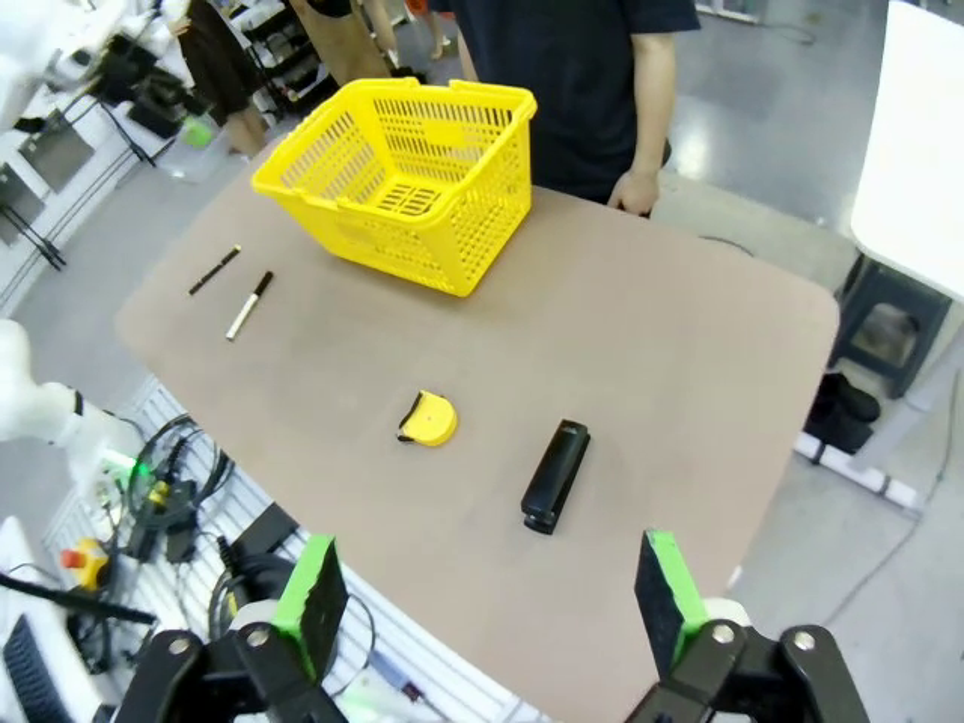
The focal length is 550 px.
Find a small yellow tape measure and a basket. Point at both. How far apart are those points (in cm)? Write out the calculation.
Small yellow tape measure: pixel (430, 422), depth ≈ 62.4 cm
Basket: pixel (402, 173), depth ≈ 89.0 cm
Gap across the image ≈ 40.6 cm
Depth gap = 89.0 - 62.4 = 26.6 cm
Straight-line distance = √(gap across the image² + depth gap²) = √(40.6² + 26.6²) = 48.5 cm
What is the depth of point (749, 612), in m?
1.23
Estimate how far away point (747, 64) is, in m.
2.30
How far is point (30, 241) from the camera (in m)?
2.97
